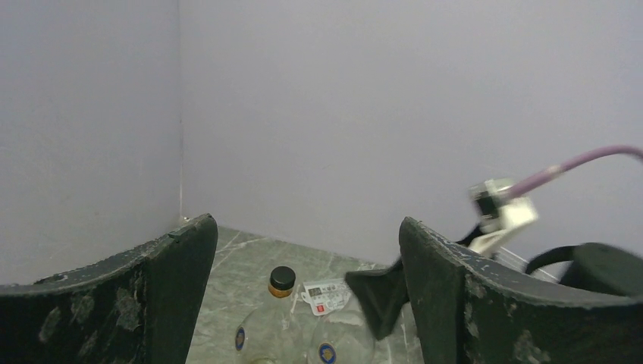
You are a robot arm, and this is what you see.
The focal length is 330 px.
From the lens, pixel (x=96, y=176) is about 0.45 meters away.
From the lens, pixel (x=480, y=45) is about 0.55 meters away.
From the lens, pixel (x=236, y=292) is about 0.63 meters away.
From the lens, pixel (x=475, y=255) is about 0.10 meters away.
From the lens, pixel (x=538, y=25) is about 0.53 meters away.
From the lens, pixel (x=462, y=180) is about 0.67 meters away.
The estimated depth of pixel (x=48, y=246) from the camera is 0.39 meters.
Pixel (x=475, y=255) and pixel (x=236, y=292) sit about 0.60 meters from each other.
